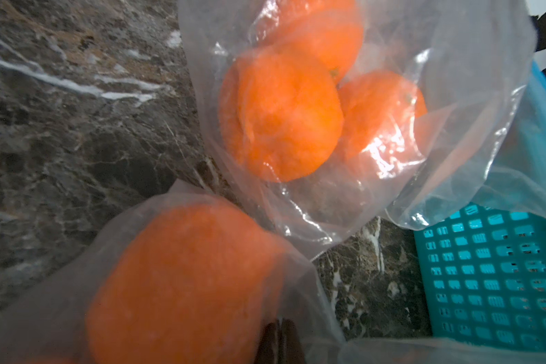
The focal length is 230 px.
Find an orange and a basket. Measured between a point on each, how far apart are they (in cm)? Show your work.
Orange: at (280, 115), depth ~ 10.4 cm
Basket: at (516, 276), depth ~ 14.8 cm
Difference across the image ~ 17.3 cm
Depth difference = 14.8 - 10.4 = 4.4 cm
Straight-line distance = sqrt(difference across the image**2 + depth difference**2) = sqrt(17.3**2 + 4.4**2) = 17.9 cm
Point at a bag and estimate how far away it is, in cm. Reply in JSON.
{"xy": [306, 171], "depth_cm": 11.9}
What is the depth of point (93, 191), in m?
0.113
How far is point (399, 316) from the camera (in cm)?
19.8
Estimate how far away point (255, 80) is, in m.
0.104
